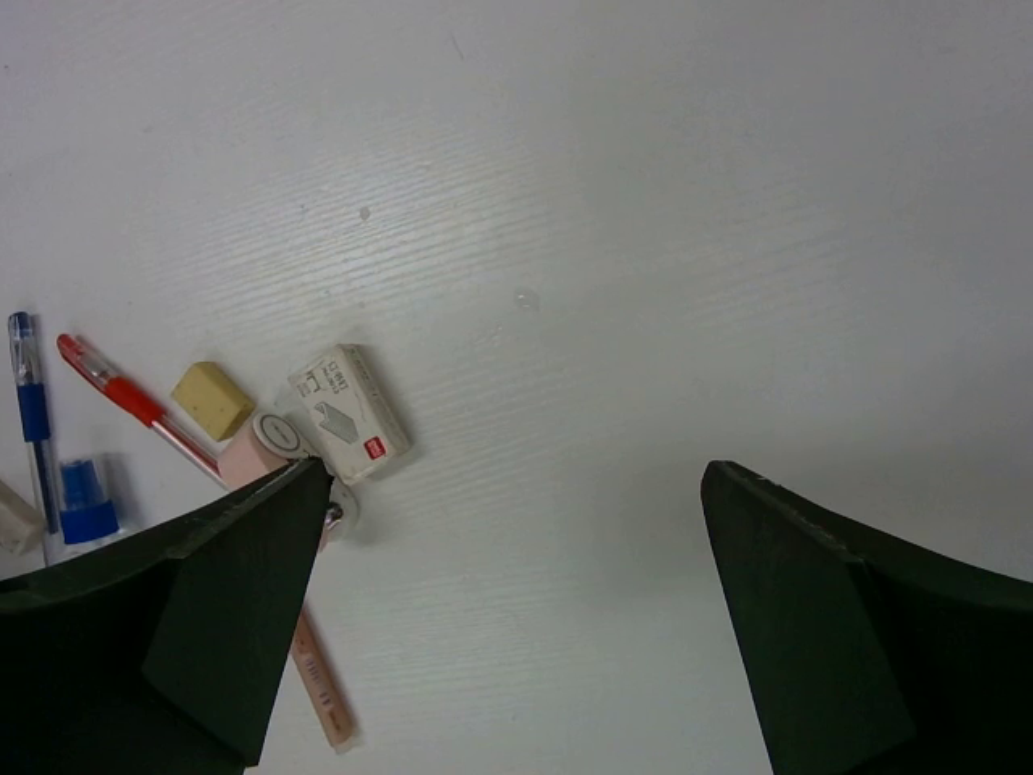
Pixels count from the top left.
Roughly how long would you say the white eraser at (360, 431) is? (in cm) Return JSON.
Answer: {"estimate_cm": 5.3}
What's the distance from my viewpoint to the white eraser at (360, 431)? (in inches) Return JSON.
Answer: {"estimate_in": 10.7}
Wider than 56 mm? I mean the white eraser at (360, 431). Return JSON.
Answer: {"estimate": false}
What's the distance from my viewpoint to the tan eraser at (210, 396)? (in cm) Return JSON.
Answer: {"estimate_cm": 28.9}
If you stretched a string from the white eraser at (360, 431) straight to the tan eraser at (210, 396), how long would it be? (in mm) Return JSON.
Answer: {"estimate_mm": 77}
